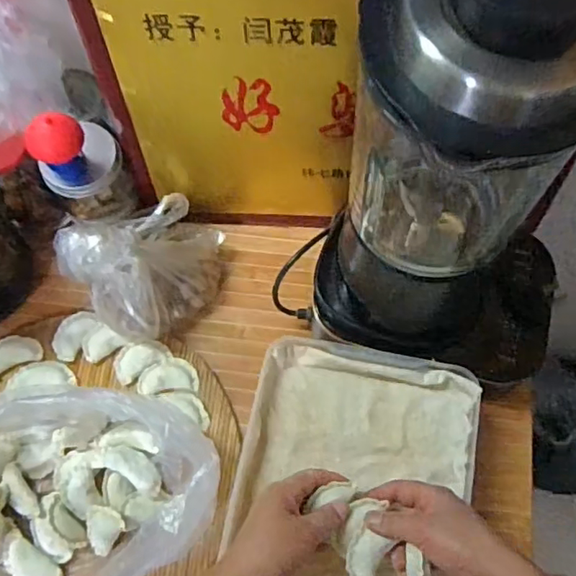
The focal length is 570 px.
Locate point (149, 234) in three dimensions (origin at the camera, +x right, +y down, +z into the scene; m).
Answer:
(-0.156, -0.057, 0.668)

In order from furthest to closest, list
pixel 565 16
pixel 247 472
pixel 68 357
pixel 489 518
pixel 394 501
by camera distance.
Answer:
1. pixel 68 357
2. pixel 489 518
3. pixel 247 472
4. pixel 394 501
5. pixel 565 16

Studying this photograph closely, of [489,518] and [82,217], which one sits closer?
[489,518]

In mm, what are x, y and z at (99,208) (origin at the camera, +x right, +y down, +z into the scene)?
(-216, -87, 682)

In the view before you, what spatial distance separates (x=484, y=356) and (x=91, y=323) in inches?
17.51

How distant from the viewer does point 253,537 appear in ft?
1.405

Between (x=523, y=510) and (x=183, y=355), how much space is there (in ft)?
1.373

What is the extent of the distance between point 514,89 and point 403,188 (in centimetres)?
18.9

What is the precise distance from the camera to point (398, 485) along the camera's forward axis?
0.491m

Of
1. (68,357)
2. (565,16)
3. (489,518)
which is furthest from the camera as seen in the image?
(68,357)

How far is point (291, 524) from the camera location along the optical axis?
439 mm

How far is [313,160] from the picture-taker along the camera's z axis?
2.327ft

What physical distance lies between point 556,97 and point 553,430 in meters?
0.999

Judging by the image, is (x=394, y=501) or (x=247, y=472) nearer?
(x=394, y=501)

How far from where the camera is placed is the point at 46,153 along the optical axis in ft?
1.940

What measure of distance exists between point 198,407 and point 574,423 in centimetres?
84.6

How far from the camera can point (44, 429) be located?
62.2cm

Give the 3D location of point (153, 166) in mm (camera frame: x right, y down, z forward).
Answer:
(-155, -137, 690)

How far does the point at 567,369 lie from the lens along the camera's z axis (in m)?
1.137

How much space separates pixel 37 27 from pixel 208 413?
43.2 centimetres

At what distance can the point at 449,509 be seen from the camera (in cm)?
45.6

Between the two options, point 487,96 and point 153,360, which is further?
point 153,360

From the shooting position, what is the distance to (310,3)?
50.2 cm
